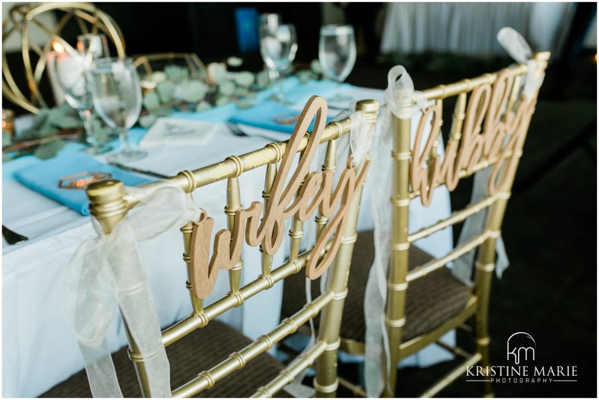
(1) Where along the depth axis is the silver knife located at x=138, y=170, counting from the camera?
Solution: 1.24 m
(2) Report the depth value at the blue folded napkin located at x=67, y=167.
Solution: 1.26 m
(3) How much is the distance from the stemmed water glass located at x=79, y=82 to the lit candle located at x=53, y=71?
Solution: 0.08 m
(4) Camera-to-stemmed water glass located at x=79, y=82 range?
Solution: 1.41 m
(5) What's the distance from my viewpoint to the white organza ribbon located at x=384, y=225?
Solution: 1.23 m
